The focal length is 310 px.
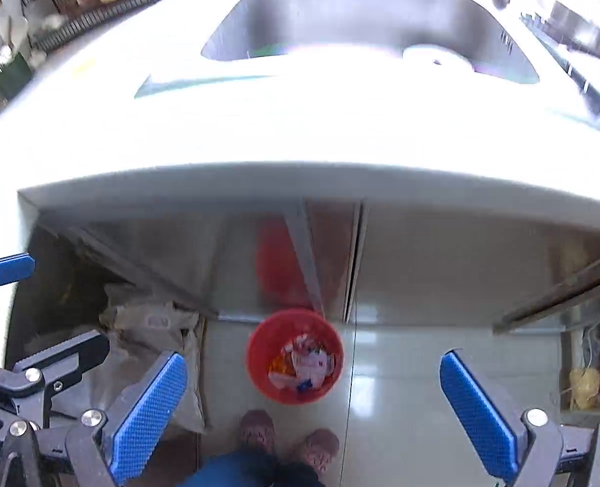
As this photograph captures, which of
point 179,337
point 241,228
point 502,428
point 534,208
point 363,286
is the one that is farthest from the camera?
point 179,337

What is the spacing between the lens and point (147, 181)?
0.704 feet

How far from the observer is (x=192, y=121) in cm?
22.1

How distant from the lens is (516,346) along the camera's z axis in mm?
773

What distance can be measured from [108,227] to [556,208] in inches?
17.75

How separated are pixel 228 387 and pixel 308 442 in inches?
11.43

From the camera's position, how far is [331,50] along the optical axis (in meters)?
0.496

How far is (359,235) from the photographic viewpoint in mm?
298

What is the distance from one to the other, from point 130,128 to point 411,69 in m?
0.248

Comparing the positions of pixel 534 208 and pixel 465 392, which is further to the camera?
pixel 534 208

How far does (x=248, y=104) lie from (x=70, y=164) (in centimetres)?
18.7

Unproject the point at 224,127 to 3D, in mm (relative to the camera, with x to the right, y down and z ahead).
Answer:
(-56, -86, 211)

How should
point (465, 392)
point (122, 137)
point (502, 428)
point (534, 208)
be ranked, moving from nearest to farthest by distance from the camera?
point (502, 428) < point (465, 392) < point (534, 208) < point (122, 137)

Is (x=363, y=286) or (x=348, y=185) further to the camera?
(x=363, y=286)

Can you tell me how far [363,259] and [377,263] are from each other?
0.075ft

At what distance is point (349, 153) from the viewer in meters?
0.186

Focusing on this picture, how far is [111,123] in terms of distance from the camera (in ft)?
0.808

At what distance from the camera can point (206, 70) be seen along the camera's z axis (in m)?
0.259

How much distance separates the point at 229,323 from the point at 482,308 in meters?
0.719

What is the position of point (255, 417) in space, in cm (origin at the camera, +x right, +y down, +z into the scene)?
(-13.2, 49.1, 76.5)

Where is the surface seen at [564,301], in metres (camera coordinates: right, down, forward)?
(0.562, 0.113, 0.466)

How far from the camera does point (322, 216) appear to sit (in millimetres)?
262

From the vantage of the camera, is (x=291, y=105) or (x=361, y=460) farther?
(x=361, y=460)
